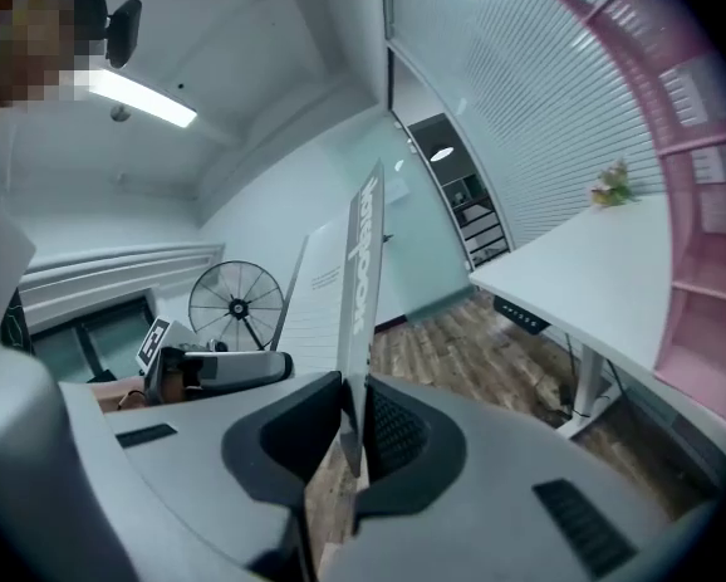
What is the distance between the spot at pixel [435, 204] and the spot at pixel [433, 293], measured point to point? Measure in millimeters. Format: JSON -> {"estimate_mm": 921}
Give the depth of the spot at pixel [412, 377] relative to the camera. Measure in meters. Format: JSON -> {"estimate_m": 1.278}
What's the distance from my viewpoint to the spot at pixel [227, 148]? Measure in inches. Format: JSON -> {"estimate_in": 74.9}
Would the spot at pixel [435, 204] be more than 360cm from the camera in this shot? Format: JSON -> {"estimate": false}
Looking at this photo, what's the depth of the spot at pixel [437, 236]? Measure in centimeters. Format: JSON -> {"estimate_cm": 182.4}
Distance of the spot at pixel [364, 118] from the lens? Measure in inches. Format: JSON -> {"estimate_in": 64.1}
